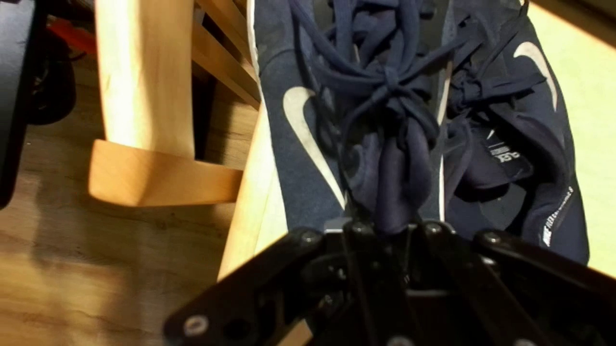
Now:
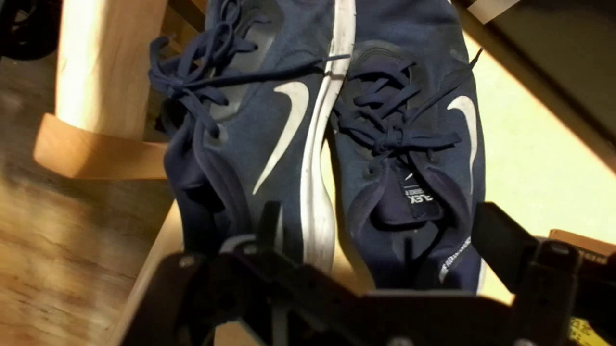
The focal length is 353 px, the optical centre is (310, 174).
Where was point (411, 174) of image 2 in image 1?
[492, 131]
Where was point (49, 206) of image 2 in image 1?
[83, 279]
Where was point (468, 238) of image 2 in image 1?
[568, 190]
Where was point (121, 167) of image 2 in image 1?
[179, 191]
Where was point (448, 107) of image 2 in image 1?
[515, 56]
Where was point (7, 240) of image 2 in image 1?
[47, 322]
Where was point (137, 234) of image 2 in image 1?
[175, 290]
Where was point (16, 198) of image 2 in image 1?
[50, 277]
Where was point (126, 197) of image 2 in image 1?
[157, 254]
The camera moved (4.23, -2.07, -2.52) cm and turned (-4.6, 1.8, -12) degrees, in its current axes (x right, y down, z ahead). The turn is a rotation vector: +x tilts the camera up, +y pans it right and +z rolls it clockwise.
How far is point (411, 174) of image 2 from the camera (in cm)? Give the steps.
Match in image 1: (492, 131)
Lens distortion: small
Corrected for the turn = (492, 131) rotated by (4.6, -1.8, 12) degrees = (488, 141)
Parallax in x = 488 - 411 = 77 px
Pixels from centre = 488 - 310 = 178 px
Depth = (focal length * move right - pixels from centre * move ahead) / parallax = (353 * 4.23 - 178 * (-2.52)) / 77 = (1493.19 - (-448.56)) / 77 = 1941.75 / 77 = 25.2 cm
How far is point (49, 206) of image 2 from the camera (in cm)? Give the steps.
Match in image 1: (83, 279)
Lens distortion: small
Corrected for the turn = (83, 279) rotated by (4.6, -1.8, 12) degrees = (56, 200)
Parallax in x = 56 - 49 = 7 px, too small to triangulate
Depth: about 123.2 cm
